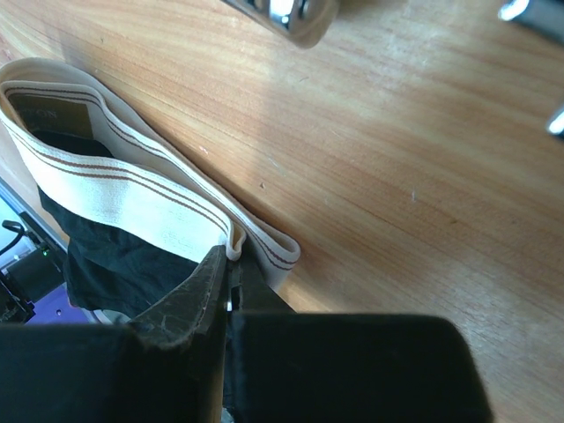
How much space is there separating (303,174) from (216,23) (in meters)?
0.046

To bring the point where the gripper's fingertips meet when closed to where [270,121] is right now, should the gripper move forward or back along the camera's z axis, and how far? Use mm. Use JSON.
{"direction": "back", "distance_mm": 45}

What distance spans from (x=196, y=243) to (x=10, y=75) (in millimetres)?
106

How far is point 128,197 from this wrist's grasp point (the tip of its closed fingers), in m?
0.051

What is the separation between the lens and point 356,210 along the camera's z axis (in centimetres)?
10.2

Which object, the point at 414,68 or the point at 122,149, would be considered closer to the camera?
the point at 414,68

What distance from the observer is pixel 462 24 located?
64mm

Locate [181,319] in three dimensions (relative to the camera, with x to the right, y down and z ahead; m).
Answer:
(-0.021, 0.022, 0.076)

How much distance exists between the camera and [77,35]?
14.4 centimetres

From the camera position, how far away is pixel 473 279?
92mm

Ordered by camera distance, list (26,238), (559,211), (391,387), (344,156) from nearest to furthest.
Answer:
(391,387), (559,211), (344,156), (26,238)

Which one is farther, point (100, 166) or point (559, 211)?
point (100, 166)

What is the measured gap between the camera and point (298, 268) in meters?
0.137

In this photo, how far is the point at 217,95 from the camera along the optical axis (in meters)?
0.112

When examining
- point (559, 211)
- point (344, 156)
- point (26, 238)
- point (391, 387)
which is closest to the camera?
point (391, 387)

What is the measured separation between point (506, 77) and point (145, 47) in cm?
10.4

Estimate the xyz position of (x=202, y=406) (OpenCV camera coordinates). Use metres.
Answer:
(-0.014, 0.034, 0.065)

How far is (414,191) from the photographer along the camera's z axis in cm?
8.8

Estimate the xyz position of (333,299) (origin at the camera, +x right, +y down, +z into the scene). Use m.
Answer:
(0.018, 0.030, 0.134)

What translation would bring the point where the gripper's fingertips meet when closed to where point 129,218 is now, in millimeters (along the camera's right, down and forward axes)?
(-48, -14, 13)

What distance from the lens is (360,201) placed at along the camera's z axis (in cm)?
10.0

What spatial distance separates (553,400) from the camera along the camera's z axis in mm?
97

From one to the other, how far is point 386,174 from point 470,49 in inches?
1.24

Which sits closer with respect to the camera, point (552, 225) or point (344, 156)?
point (552, 225)

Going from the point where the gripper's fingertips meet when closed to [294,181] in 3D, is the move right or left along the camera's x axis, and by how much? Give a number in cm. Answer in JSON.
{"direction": "right", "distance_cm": 2.3}

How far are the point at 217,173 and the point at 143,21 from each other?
0.054 meters

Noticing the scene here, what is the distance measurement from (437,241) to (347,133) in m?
0.033
